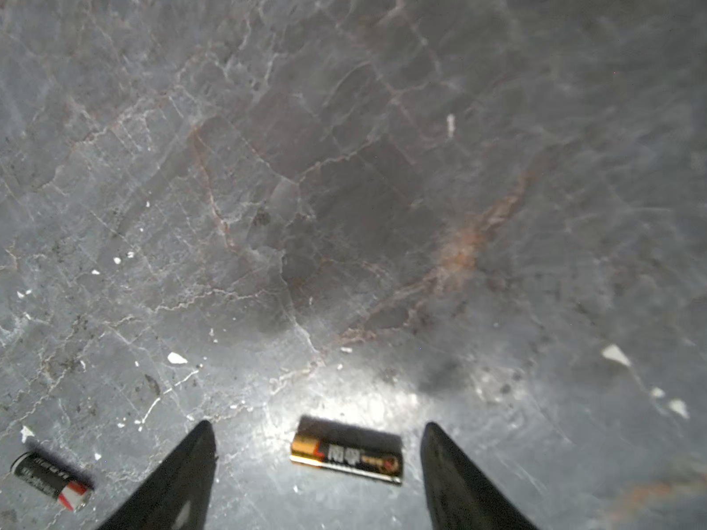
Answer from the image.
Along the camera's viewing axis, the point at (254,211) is one hundred seven millimetres out.
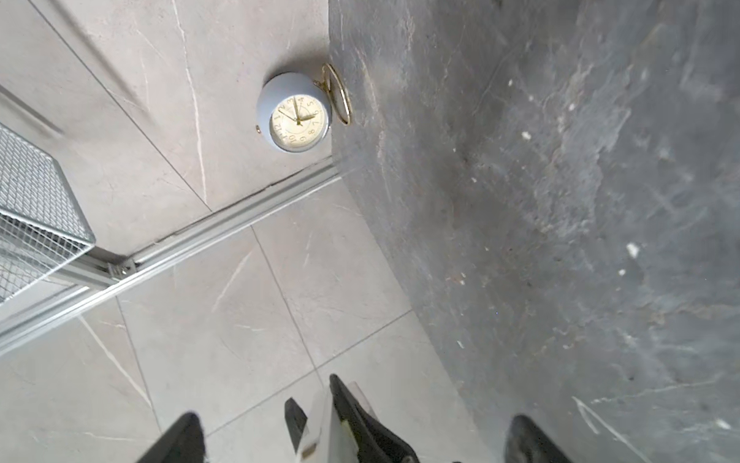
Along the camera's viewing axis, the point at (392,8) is two hundred seventy-five millimetres out.
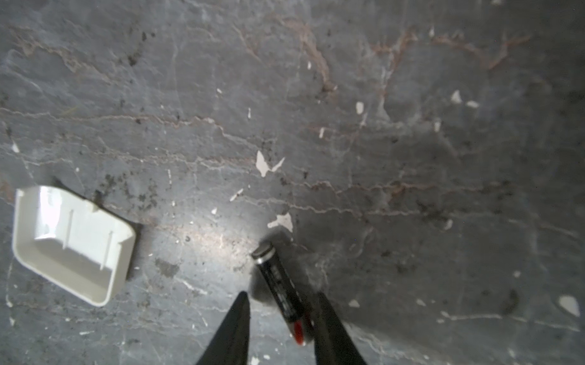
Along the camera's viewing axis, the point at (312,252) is ninety-three millimetres out.
